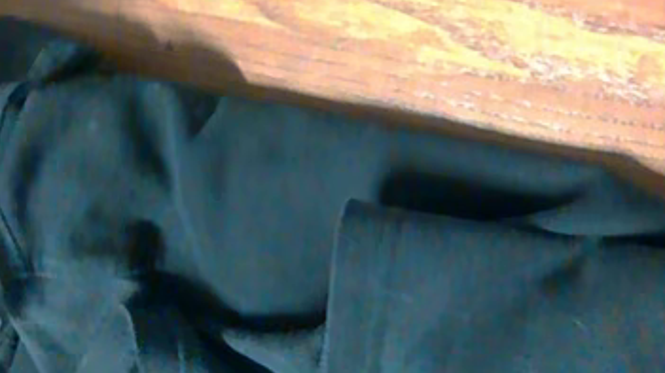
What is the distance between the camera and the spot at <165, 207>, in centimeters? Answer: 28
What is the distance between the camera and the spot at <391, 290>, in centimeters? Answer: 20
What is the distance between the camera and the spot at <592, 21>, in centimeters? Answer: 20
